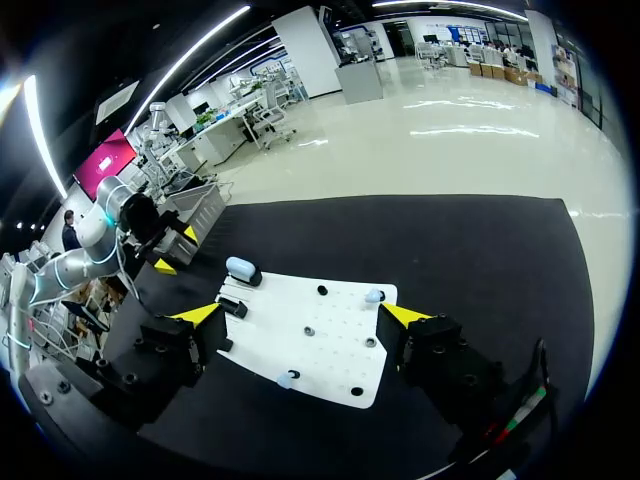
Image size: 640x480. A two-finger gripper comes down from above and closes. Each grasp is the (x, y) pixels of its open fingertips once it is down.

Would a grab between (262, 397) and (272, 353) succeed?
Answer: No

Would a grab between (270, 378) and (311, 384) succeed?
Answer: Yes

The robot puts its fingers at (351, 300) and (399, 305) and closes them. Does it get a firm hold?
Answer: Yes

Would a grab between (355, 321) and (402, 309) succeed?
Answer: No

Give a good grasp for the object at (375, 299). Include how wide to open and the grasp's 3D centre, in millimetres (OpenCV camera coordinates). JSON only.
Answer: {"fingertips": [[360, 301], [391, 301]], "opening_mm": 40, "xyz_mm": [84, 84, 244]}

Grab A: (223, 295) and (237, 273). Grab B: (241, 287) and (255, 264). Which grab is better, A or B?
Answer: B

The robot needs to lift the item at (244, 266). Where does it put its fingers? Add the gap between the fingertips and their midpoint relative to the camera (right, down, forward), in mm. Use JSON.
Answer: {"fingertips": [[241, 287], [254, 263]], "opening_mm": 48, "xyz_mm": [-100, 69, 340]}

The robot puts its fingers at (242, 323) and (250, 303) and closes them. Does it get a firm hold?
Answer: Yes

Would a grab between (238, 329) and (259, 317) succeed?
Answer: No

